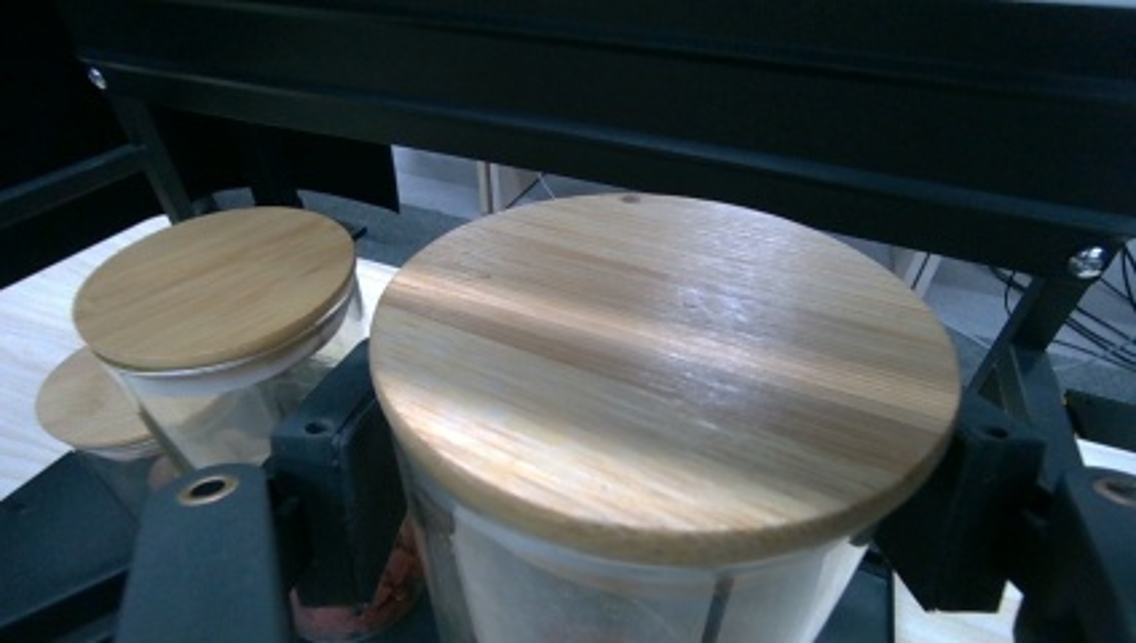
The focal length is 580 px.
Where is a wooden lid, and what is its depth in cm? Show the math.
Pixel: (665, 373)
Edges: (376, 380), (957, 380)
Apparent size = 957 − 376 = 581 px
Actual size ≈ 6.4 cm
Depth = focal length × actual size / apparent size = 580 × 6.4 / 581 = 6.4 cm
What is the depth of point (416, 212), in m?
1.831
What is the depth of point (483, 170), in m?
1.747
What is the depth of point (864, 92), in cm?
15.3
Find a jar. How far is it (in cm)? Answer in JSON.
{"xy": [218, 312], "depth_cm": 14.1}
